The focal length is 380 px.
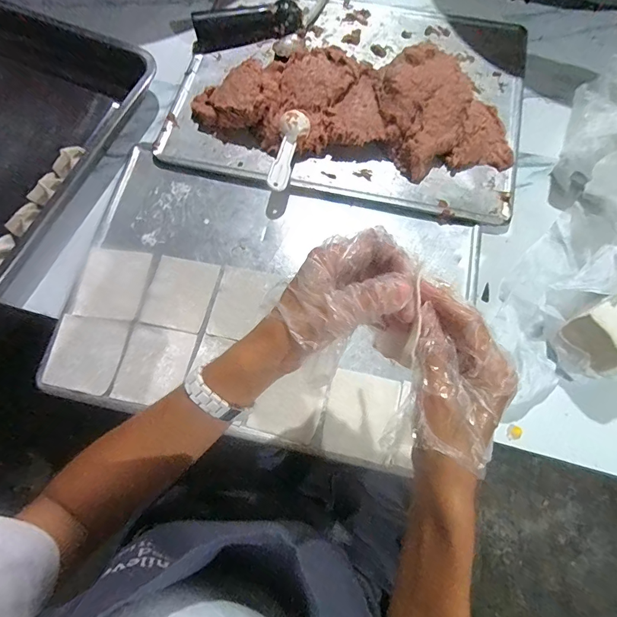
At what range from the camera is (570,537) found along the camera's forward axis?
972mm

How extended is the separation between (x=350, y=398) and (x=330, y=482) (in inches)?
5.56

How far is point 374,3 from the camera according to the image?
576 millimetres

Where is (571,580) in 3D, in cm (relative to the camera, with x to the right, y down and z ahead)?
(64.7, 66.9, 94.6)

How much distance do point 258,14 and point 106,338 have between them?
1.600 feet

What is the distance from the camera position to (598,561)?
944 mm

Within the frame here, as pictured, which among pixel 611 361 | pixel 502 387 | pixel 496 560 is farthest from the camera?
pixel 496 560

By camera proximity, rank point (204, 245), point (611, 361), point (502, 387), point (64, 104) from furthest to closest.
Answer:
point (64, 104)
point (204, 245)
point (611, 361)
point (502, 387)

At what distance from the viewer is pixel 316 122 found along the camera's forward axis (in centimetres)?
48.5

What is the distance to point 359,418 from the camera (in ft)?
1.31

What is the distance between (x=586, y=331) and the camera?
37.1 centimetres

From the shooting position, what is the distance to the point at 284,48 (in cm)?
55.0

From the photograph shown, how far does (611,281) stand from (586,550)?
0.95 m

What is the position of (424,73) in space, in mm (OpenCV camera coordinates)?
(138, -279, 457)

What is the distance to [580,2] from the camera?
0.57 meters

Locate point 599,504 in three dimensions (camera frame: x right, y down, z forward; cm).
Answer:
(74.5, 50.2, 98.6)

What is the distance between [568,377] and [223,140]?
0.50 meters

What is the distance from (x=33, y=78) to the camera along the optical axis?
53.7 cm

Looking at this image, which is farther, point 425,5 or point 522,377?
point 425,5

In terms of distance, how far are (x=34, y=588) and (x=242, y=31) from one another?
2.148 ft

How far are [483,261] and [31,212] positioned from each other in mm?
548

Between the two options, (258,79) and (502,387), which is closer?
(502,387)

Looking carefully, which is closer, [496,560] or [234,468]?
[234,468]
